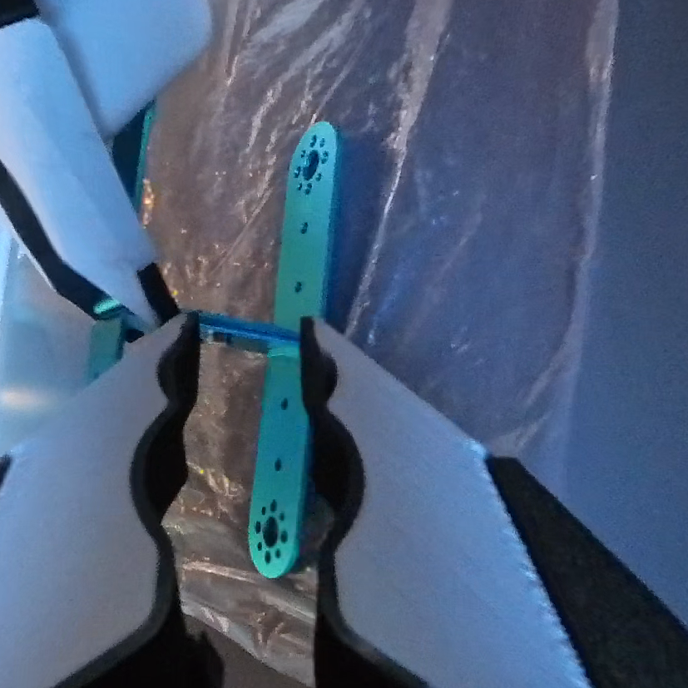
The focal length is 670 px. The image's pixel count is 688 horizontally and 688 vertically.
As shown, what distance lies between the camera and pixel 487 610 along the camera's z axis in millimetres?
74

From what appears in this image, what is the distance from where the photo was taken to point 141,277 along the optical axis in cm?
14.0

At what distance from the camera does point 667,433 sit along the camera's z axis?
130 mm

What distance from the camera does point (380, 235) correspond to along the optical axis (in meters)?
0.181

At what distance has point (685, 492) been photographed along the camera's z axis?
127mm

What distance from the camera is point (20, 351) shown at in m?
0.317

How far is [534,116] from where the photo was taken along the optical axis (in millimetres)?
160

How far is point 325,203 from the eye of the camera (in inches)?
7.21

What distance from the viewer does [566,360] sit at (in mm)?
145

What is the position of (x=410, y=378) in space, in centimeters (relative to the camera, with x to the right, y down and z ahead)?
(1.5, 0.9, 16.8)
